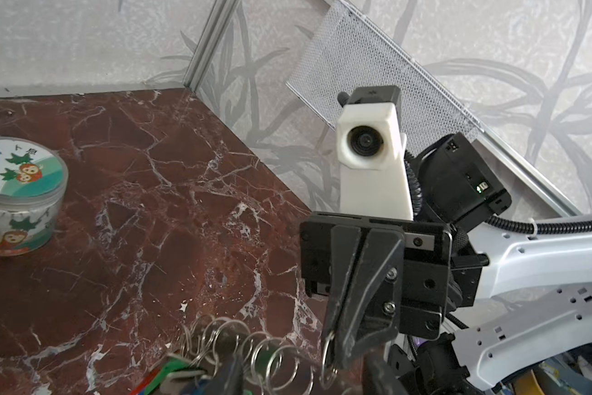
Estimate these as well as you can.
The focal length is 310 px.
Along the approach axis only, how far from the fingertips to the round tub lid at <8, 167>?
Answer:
22.3 cm
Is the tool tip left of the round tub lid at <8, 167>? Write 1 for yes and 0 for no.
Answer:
0
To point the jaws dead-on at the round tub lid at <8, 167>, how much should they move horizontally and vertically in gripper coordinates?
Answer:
28.6 cm left, 2.4 cm down
